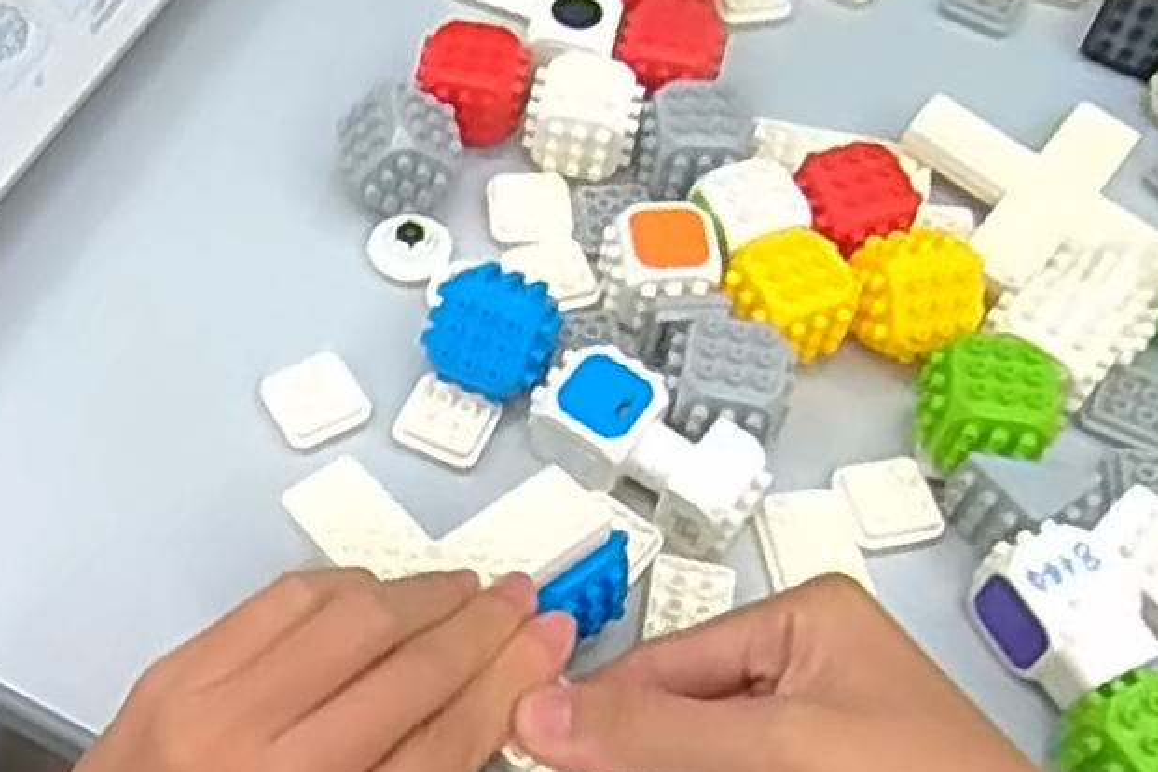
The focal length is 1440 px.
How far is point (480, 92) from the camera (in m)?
0.483
